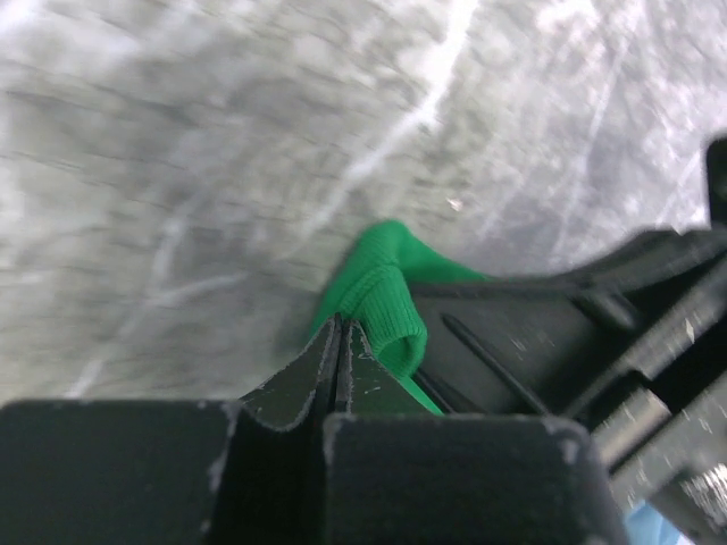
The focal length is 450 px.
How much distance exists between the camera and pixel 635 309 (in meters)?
0.137

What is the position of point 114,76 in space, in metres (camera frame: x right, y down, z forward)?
(-0.058, -0.046, 0.103)

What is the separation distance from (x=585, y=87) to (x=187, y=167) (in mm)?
184

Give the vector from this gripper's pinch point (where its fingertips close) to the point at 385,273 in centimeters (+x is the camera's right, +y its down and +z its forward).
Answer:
(1.4, -1.8, 0.1)

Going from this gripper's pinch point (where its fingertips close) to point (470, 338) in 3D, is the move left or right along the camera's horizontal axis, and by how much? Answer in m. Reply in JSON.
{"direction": "right", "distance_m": 0.043}

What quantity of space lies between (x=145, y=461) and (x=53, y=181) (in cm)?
9.9

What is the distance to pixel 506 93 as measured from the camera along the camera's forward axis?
0.583ft

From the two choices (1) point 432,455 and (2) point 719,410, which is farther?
(2) point 719,410

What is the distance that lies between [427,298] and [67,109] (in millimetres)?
116

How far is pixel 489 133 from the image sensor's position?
18.0cm

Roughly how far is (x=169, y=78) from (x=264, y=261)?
0.058 m

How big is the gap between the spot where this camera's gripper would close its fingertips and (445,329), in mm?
35

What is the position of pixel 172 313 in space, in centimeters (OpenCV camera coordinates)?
(-5.7, 1.2, 13.3)

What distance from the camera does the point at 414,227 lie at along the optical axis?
0.578 ft

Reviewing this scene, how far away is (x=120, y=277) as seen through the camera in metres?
0.120

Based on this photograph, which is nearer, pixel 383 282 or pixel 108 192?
pixel 108 192

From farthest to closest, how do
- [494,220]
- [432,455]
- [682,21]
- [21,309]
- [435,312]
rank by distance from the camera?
[682,21] → [494,220] → [435,312] → [21,309] → [432,455]

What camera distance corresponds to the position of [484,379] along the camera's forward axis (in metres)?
0.152

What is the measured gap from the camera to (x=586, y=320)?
0.145 meters

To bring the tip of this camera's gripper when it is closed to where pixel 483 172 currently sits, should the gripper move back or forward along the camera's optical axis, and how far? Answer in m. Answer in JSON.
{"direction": "forward", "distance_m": 0.038}

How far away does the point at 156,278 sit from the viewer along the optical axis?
12.6cm

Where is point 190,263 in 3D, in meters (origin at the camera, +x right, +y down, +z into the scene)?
(-0.050, -0.003, 0.130)

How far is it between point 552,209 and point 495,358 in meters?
0.113

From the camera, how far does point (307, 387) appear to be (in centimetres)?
8.7

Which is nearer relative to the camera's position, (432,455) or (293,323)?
(432,455)

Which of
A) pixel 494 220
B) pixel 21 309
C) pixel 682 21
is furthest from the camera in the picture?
pixel 682 21

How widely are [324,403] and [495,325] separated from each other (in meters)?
0.088
